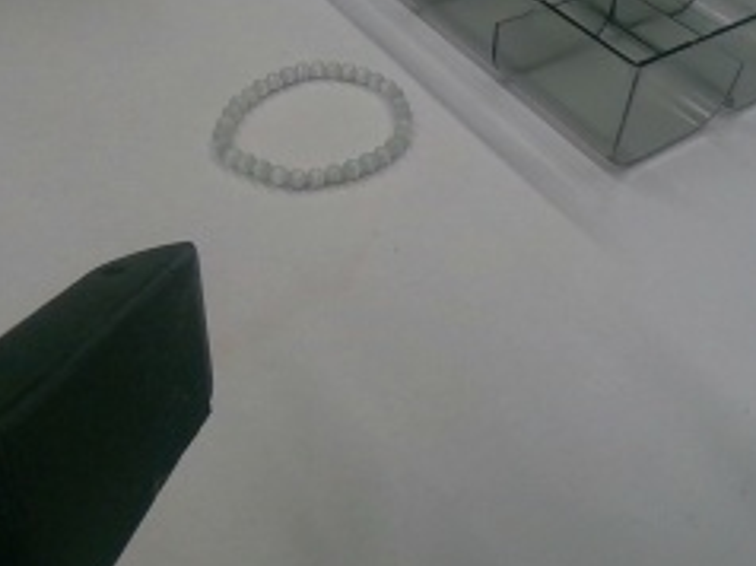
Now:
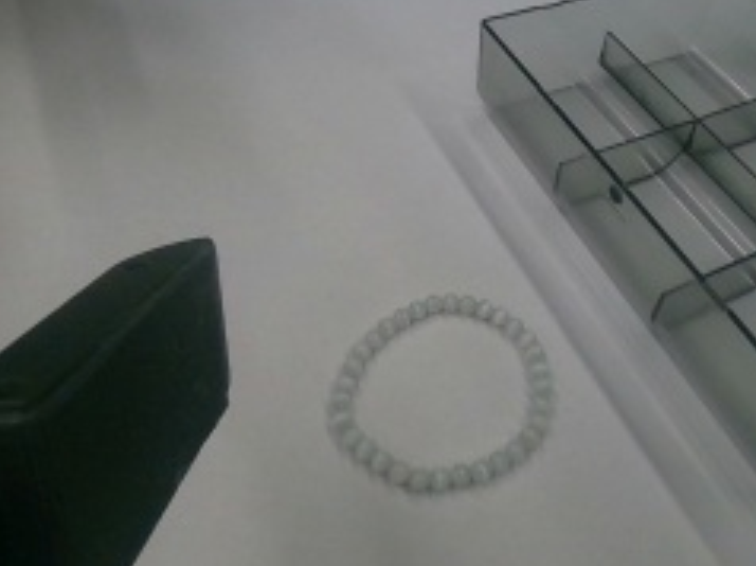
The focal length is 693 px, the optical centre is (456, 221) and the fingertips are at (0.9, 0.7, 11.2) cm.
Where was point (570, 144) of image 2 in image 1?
out of view
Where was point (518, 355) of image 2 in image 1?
[381, 99]
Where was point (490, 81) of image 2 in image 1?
out of view
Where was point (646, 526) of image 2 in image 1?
[500, 196]
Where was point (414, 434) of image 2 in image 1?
[290, 150]
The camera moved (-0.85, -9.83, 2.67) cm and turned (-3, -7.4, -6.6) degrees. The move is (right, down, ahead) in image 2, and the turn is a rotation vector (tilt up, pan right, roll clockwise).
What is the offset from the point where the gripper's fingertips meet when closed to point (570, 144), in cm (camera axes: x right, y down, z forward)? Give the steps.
In image 1: out of view, so can't triangulate
Depth by eye: about 22.6 cm
Right of the camera = (x - centre x) * depth / focal length = (570 - 456) * 22.6 / 693 = 3.7 cm
Down from the camera = (y - centre y) * depth / focal length = (144 - 221) * 22.6 / 693 = -2.5 cm
From the fingertips = (right, down, depth) - fingertips = (3.7, -2.5, 22.6) - (0.9, 0.7, 11.2) = (2.8, -3.2, 11.4) cm
Is that point where the fingertips would close? no
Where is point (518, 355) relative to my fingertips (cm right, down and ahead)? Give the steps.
In image 1: (381, 99)
Lens distortion: small
Without the rotation = (381, 99) rotated by (3, 7.4, 6.6) degrees = (487, 59)
Disparity in y = 59 - 355 = -296 px
Pixels from centre = 59 - 221 = -162 px
Depth = (focal length * move down - pixels from centre * move ahead) / disparity = (693 * (-9.83) - (-162) * 2.67) / (-296) = (-6812.19 - (-432.54)) / (-296) = -6379.65 / (-296) = 21.6 cm
Right of the camera = (x - centre x) * depth / focal length = (518 - 456) * 21.6 / 693 = 1.9 cm
Down from the camera = (y - centre y) * depth / focal length = (355 - 221) * 21.6 / 693 = 4.2 cm
From the fingertips = (right, down, depth) - fingertips = (1.9, 4.2, 21.6) - (0.9, 0.7, 11.2) = (1.0, 3.5, 10.4) cm
Is that point where the fingertips would close? no
